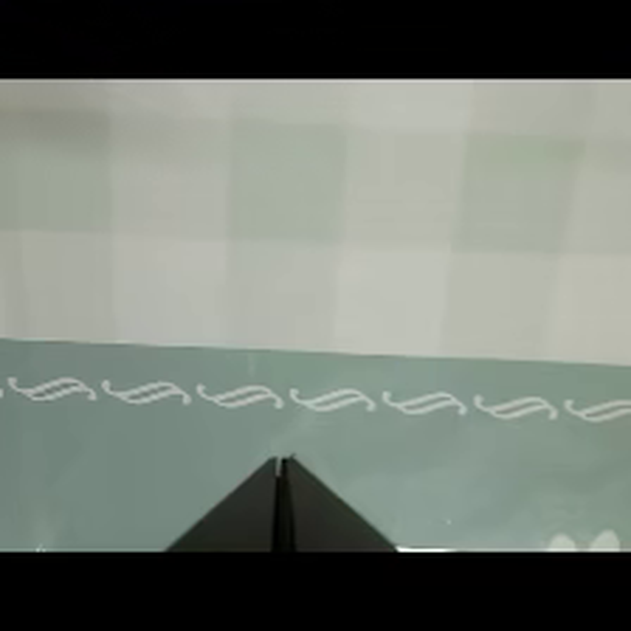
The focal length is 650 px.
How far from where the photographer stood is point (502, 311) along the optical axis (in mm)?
259

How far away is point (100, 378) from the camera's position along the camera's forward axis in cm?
26.3

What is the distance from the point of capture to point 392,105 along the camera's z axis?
23.3cm

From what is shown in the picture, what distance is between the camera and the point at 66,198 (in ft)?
0.79

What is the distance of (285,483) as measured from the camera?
0.17m

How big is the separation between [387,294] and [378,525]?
0.11 m

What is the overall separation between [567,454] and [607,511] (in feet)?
0.11

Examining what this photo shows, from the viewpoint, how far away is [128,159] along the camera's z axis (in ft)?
0.78

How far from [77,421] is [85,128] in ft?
0.38

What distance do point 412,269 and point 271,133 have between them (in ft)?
0.24

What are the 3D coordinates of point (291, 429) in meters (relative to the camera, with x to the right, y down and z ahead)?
(0.007, 0.033, 0.272)

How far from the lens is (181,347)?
26.0cm

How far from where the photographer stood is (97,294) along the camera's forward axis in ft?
0.83

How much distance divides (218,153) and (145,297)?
6.2 centimetres

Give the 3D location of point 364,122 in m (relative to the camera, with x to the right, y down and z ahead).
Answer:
(0.033, -0.083, 0.235)

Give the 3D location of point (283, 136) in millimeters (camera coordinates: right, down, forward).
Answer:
(3, -78, 236)

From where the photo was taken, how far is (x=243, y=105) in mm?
232

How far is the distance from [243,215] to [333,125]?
0.05m
